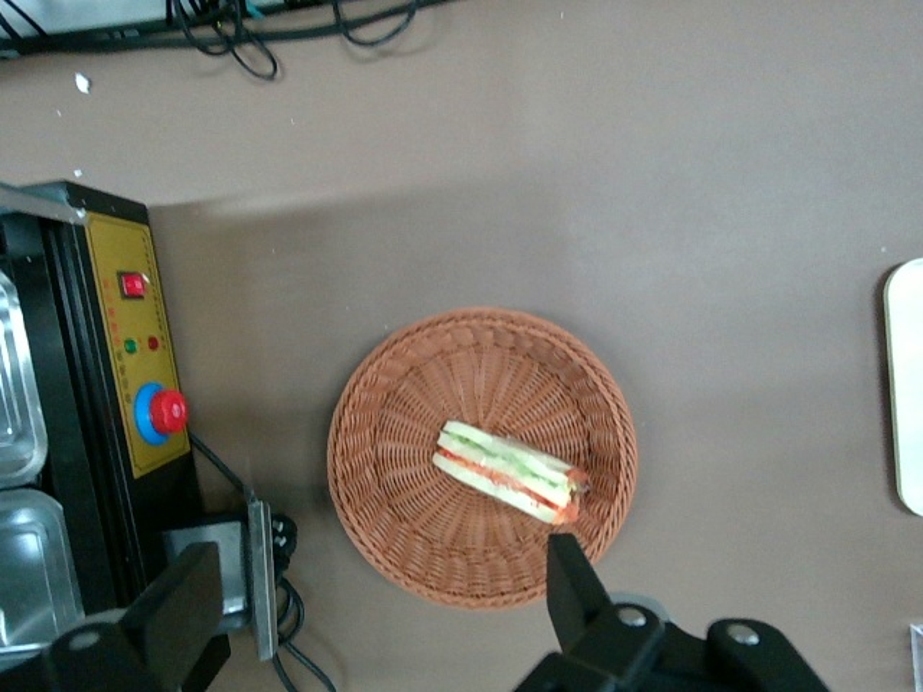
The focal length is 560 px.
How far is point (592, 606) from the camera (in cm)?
11.4
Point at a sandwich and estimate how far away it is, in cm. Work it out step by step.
Position in the image: (506, 472)
Edge pixels: (496, 499), (523, 444)
Size in the image = √((523 - 496)² + (499 - 444)²) = 61 px
Physical size ≈ 5.8 cm
Distance = focal length × physical size / size in the image = 560 × 5.8 / 61 = 53.2 cm
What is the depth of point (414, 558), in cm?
55.6
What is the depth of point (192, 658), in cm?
12.8
